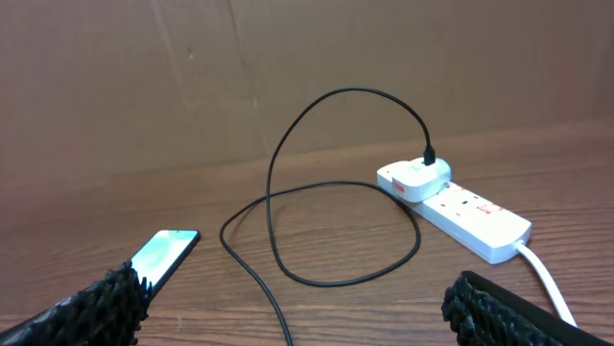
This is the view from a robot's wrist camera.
Which one is deeper in the image, pixel <465, 121> or pixel <18, 304>? -> Pixel <465, 121>.
Give me the range from the camera to pixel <237, 163>. -> ~64.9 cm.
What's the depth to pixel <416, 68>? -> ~54.5 cm.
